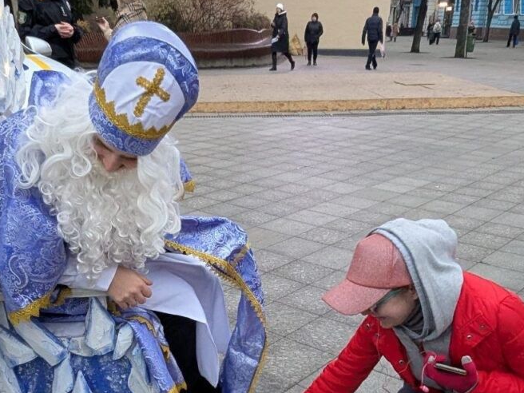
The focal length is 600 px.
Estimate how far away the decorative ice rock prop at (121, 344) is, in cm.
192.6
